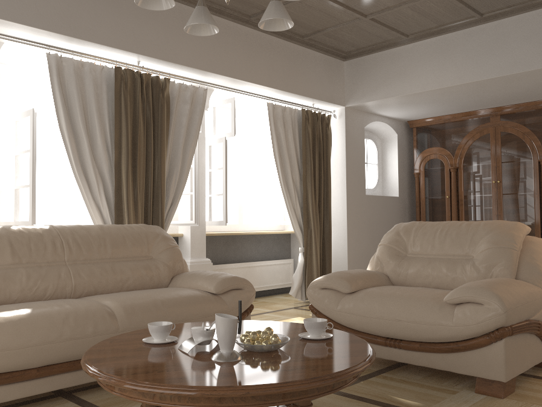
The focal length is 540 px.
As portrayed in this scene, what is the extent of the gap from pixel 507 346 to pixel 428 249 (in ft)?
3.30

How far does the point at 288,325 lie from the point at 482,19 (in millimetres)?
4112

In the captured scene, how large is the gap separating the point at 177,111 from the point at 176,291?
2.16 m

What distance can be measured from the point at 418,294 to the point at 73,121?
2.89 meters

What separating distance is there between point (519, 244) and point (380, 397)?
4.42ft

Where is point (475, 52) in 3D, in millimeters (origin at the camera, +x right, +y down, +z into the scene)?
(2055, -1517, 5416)

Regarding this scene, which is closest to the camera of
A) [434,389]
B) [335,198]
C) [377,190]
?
[434,389]

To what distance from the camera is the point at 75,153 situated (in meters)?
4.15

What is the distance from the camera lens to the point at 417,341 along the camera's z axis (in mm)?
3054

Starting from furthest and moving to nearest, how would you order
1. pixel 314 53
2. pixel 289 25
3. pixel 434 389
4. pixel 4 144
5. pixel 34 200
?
1. pixel 314 53
2. pixel 4 144
3. pixel 34 200
4. pixel 434 389
5. pixel 289 25

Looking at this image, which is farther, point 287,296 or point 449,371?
point 287,296

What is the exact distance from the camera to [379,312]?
3179mm

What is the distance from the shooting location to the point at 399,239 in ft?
12.5

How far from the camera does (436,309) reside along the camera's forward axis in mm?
2961

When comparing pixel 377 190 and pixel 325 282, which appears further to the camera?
pixel 377 190

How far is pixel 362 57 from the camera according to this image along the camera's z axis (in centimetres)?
634

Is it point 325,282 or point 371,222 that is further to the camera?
point 371,222

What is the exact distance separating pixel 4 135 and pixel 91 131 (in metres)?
0.86

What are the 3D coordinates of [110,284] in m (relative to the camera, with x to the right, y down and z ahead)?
(-1.02, 0.51, 3.38)

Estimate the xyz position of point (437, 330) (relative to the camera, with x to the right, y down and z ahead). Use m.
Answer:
(0.90, 0.69, 2.93)

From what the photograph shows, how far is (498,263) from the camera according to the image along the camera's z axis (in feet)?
10.7

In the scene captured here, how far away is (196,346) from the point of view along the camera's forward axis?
2173 mm

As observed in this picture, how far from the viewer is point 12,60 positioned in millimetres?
4515
